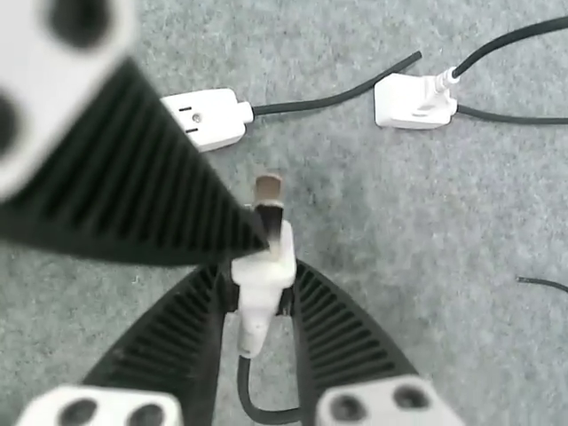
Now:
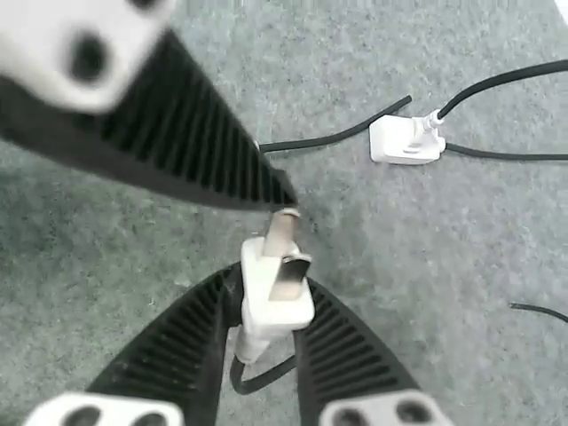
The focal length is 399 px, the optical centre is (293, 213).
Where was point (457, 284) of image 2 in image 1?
[463, 257]
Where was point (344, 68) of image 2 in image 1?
[347, 19]
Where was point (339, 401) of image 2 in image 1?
on the gripper
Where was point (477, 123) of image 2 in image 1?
[491, 83]
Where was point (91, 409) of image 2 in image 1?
on the gripper
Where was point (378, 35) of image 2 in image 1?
out of view
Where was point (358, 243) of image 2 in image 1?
[359, 215]
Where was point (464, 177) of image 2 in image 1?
[475, 142]
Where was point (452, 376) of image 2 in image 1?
[454, 352]
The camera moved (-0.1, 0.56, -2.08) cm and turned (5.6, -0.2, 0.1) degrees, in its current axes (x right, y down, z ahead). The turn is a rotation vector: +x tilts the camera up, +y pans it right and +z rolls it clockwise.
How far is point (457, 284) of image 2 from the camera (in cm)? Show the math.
In image 1: (463, 257)
Lens distortion: small
Without the rotation = (463, 257) rotated by (-5.6, 0.2, -0.1) degrees = (467, 297)
Parallax in y = 297 - 284 = 13 px
Pixels from centre = 297 - 213 = 84 px
Depth = (focal length * move down - pixels from centre * move ahead) / parallax = (399 * 0.56 - 84 * (-2.08)) / 13 = (223.44 - (-174.72)) / 13 = 398.16 / 13 = 30.6 cm
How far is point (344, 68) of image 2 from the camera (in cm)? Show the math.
In image 1: (347, 19)
Lens distortion: small
Without the rotation = (347, 19) rotated by (-5.6, 0.2, -0.1) degrees = (346, 65)
Parallax in y = 65 - 68 = -3 px, too small to triangulate
Estimated depth: about 30.6 cm
